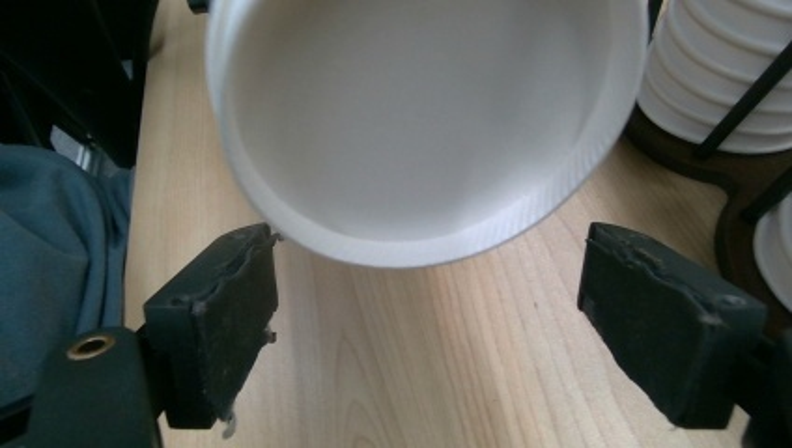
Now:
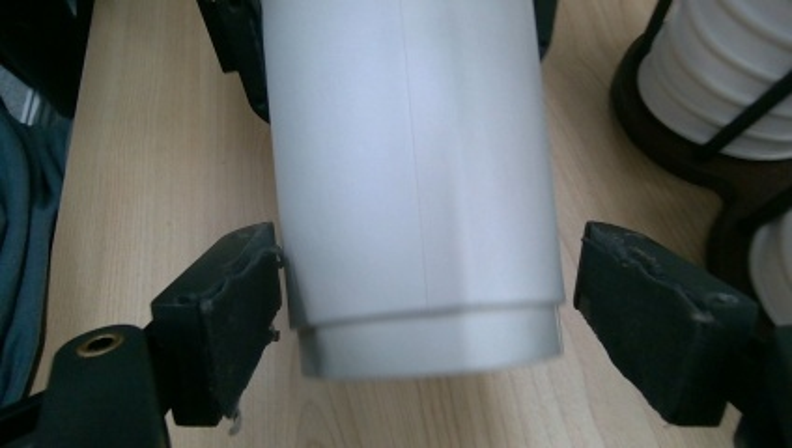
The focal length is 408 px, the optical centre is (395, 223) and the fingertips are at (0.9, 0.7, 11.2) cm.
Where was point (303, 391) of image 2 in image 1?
[348, 391]
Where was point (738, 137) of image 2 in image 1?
[732, 133]
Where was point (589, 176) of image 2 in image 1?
[596, 182]
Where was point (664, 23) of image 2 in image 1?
[652, 38]
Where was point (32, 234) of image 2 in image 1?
[109, 270]
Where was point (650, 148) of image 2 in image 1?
[652, 151]
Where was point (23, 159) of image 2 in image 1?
[98, 206]
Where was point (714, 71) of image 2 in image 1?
[699, 78]
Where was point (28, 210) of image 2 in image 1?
[105, 249]
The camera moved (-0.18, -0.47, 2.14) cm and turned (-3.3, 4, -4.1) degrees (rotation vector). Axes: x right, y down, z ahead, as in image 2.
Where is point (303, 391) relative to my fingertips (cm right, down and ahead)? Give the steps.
Match in image 1: (348, 391)
Lens distortion: small
With the camera's turn undone = (348, 391) rotated by (3.3, -4, 4.1) degrees = (309, 361)
Shift in y = 361 − 391 = -30 px
Pixels from centre = 361 − 223 = 138 px
Depth = (focal length × move down − pixels from centre × move ahead) / shift = (408 × (-0.47) − 138 × 2.14) / (-30) = (-191.76 − 295.32) / (-30) = -487.08 / (-30) = 16.2 cm
Right of the camera = (x − centre x) × depth / focal length = (303 − 395) × 16.2 / 408 = -3.7 cm
Down from the camera = (y − centre y) × depth / focal length = (391 − 223) × 16.2 / 408 = 6.7 cm
Offset = (right, down, depth) − fingertips = (-3.7, 6.7, 16.2) − (0.9, 0.7, 11.2) = (-4.6, 6.0, 5.0) cm
Would closing now pinch that exact spot? no
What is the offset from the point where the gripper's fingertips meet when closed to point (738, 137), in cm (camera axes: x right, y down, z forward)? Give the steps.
Match in image 1: (732, 133)
Lens distortion: small
With the camera's turn undone = (732, 133) rotated by (3.3, -4, 4.1) degrees = (696, 136)
Shift in x = 696 − 738 = -42 px
Pixels from centre = 696 − 395 = 301 px
Depth = (focal length × move right − pixels from centre × move ahead) / shift = (408 × (-0.18) − 301 × 2.14) / (-42) = (-73.44 − 644.14) / (-42) = -717.58 / (-42) = 17.1 cm
Right of the camera ≈ 14.6 cm
Down from the camera ≈ -3.7 cm
Offset = (right, down, depth) − fingertips = (14.6, -3.7, 17.1) − (0.9, 0.7, 11.2) = (13.7, -4.4, 5.9) cm
Would closing now pinch that exact spot? no
